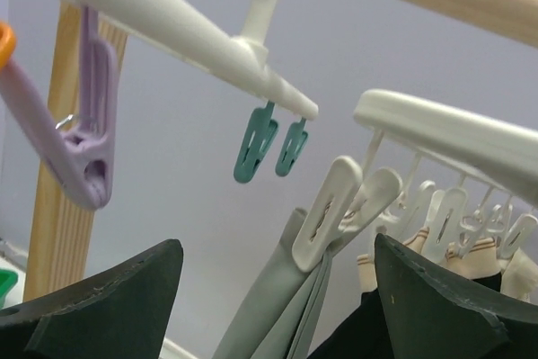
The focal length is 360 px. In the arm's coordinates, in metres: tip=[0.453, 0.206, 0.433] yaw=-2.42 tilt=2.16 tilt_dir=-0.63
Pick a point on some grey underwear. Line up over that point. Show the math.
Grey underwear: pixel (269, 339)
Going straight down, the gripper lands at: (243, 346)
Error right in the image ≈ 0.010 m
Error up in the image ≈ -0.002 m
Image right, in the arm's axes = (cos(yaw), sin(yaw)) = (cos(-2.42), sin(-2.42)) = (-0.751, -0.661)
Image up, in the arm's axes = (-sin(yaw), cos(yaw)) = (0.661, -0.751)
Move = error right × image right + error up × image up = 0.010 × (-0.751, -0.661) + (-0.002) × (0.661, -0.751) = (-0.009, -0.005) m
Target = tip + move = (0.453, 0.206) + (-0.009, -0.005) = (0.444, 0.201) m
Distance to move = √((-0.009)² + (-0.005)²) = 0.010 m
Lined up already (within 0.02 m)? 0.010 < 0.02, so yes
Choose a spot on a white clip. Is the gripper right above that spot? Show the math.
White clip: pixel (328, 214)
Going straight down, the gripper lands at: (243, 346)
Error right in the image ≈ 0.017 m
Error up in the image ≈ 0.002 m
Image right, in the arm's axes = (cos(yaw), sin(yaw)) = (cos(-2.42), sin(-2.42)) = (-0.751, -0.661)
Image up, in the arm's axes = (-sin(yaw), cos(yaw)) = (0.661, -0.751)
Move = error right × image right + error up × image up = 0.017 × (-0.751, -0.661) + 0.002 × (0.661, -0.751) = (-0.011, -0.013) m
Target = tip + move = (0.453, 0.206) + (-0.011, -0.013) = (0.442, 0.193) m
Distance to move = √((-0.011)² + (-0.013)²) = 0.017 m
Lined up (within 0.02 m)? 0.017 < 0.02, so yes
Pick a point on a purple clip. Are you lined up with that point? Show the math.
Purple clip: pixel (90, 151)
Going straight down, the gripper lands at: (243, 346)
Error right in the image ≈ -0.070 m
Error up in the image ≈ -0.022 m (measured in the arm's xy plane; from this camera angle, the point appears above the landing spot)
Image right, in the arm's axes = (cos(yaw), sin(yaw)) = (cos(-2.42), sin(-2.42)) = (-0.751, -0.661)
Image up, in the arm's axes = (-sin(yaw), cos(yaw)) = (0.661, -0.751)
Move = error right × image right + error up × image up = -0.070 × (-0.751, -0.661) + (-0.022) × (0.661, -0.751) = (0.038, 0.063) m
Target = tip + move = (0.453, 0.206) + (0.038, 0.063) = (0.491, 0.269) m
Distance to move = √(0.038² + 0.063²) = 0.074 m
Lined up (within 0.02 m)? 0.074 ≥ 0.02, so no
